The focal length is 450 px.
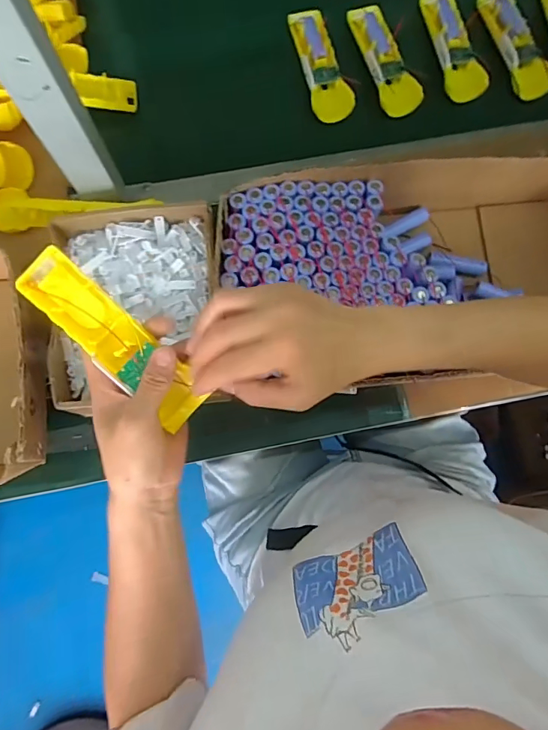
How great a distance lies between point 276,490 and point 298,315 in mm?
378

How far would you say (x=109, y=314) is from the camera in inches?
13.56

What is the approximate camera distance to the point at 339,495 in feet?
1.763

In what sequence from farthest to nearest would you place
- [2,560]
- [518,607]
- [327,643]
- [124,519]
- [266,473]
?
[2,560], [266,473], [124,519], [327,643], [518,607]

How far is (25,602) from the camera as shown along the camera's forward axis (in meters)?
1.141

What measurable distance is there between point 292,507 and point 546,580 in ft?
1.171

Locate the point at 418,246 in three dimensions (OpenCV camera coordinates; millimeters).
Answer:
(164, -134, 503)

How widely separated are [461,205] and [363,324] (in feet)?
0.975

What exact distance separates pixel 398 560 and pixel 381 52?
0.578 meters

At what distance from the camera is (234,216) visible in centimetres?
45.8

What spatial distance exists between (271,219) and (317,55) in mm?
262

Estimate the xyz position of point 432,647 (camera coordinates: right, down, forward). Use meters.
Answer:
(0.084, 0.149, 0.239)

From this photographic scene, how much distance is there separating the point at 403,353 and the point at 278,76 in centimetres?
59.8

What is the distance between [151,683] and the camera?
37.0 centimetres

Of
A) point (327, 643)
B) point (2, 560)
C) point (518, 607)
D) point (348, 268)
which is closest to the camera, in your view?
point (518, 607)

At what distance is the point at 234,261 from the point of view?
0.449 meters

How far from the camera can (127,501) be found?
32.7 cm

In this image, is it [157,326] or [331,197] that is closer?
[157,326]

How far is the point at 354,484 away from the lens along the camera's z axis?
544 mm

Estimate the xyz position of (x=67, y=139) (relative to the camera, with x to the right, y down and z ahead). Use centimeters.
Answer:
(-18.5, -20.3, 39.8)

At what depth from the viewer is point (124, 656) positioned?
36.4 cm

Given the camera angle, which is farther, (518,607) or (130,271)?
(130,271)

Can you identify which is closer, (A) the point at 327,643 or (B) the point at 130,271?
(A) the point at 327,643
